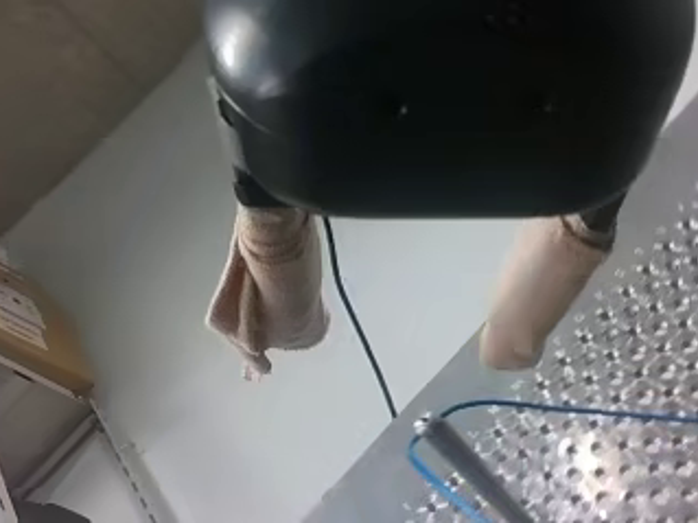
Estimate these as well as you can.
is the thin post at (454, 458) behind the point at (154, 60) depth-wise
nope
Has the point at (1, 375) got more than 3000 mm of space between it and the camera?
nope
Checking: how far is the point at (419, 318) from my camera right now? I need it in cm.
I'd estimate 133.8 cm.
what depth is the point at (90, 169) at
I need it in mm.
Roughly 2285 mm.
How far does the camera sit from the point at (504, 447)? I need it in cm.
39.4 cm or so.
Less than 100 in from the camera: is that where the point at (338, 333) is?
yep
